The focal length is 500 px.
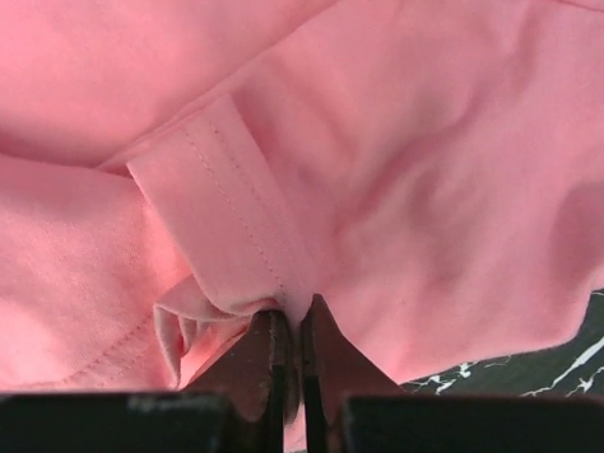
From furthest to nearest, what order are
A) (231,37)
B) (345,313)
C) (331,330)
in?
(345,313)
(231,37)
(331,330)

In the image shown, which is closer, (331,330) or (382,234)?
(331,330)

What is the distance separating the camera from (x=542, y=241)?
148mm

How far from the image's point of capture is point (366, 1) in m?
0.126

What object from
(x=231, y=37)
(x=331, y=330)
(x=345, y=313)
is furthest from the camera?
(x=345, y=313)

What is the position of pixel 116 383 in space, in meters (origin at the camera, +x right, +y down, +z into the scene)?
(-0.056, 0.047, 0.148)

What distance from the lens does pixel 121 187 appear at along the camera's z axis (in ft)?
0.449

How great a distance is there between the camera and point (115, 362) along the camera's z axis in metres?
0.147

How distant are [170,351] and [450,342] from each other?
0.286 feet

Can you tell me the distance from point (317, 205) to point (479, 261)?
5.2 centimetres

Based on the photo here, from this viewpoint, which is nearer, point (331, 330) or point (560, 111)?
point (331, 330)

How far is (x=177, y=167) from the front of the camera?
127 mm

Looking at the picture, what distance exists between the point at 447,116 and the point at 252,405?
9.8 centimetres

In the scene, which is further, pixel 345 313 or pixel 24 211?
pixel 345 313

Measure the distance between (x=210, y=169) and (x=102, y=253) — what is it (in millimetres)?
40

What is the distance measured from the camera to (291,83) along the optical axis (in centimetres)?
13.3

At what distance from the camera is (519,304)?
0.502 feet

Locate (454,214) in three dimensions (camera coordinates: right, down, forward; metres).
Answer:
(0.044, -0.003, 0.144)

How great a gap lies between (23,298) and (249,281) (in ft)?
0.220

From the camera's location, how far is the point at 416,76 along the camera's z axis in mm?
132

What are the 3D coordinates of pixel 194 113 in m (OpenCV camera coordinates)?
(-0.029, -0.030, 0.134)

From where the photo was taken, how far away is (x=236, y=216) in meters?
0.126

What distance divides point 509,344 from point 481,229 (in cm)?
4.1
